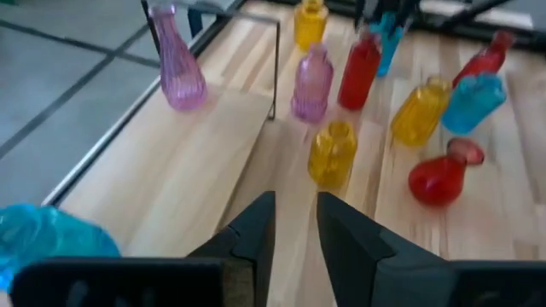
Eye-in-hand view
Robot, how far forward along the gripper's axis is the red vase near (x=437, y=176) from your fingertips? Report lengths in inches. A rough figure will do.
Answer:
9 inches
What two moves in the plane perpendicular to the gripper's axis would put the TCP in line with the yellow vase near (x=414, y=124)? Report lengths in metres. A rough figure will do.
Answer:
right 0.21 metres, down 0.05 metres
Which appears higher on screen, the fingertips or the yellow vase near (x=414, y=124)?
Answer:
the yellow vase near (x=414, y=124)
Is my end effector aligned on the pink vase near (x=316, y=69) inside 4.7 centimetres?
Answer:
no
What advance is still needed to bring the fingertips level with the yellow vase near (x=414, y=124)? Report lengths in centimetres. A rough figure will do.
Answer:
33 centimetres
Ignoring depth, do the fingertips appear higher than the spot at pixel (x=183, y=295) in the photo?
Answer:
yes
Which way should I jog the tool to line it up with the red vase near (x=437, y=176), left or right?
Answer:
right
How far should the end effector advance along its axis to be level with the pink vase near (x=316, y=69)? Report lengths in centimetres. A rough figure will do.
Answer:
35 centimetres
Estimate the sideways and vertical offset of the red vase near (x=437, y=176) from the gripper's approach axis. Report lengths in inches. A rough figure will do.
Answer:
right 8 inches, down 4 inches
